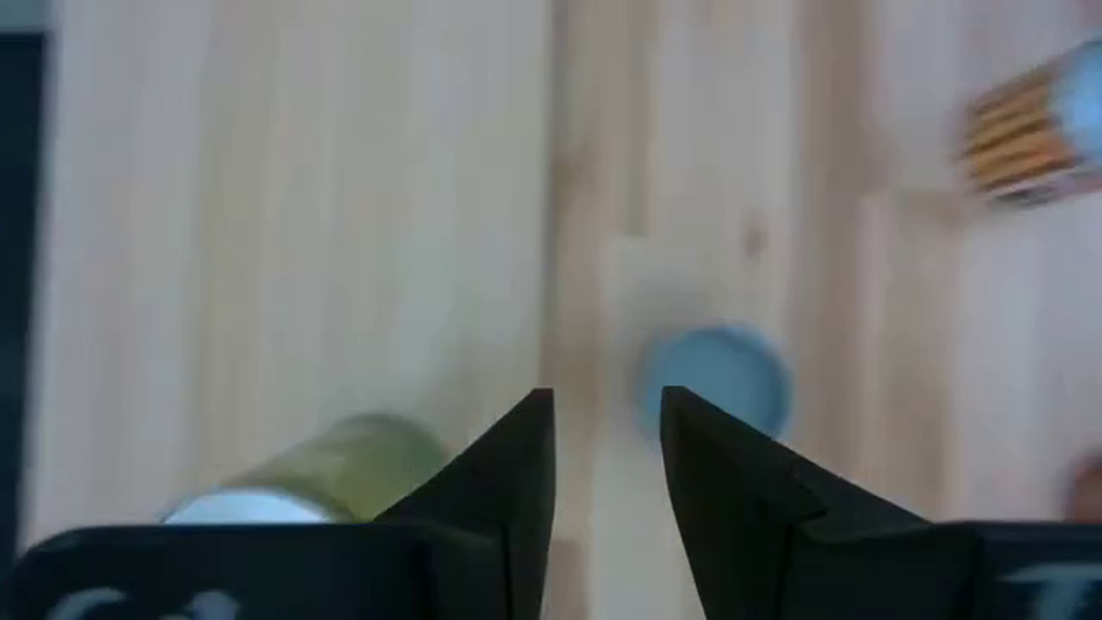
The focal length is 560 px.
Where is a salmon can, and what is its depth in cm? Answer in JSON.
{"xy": [1030, 155], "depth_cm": 24.2}
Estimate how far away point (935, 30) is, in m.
0.28
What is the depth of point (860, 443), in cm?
27.2
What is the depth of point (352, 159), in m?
0.23
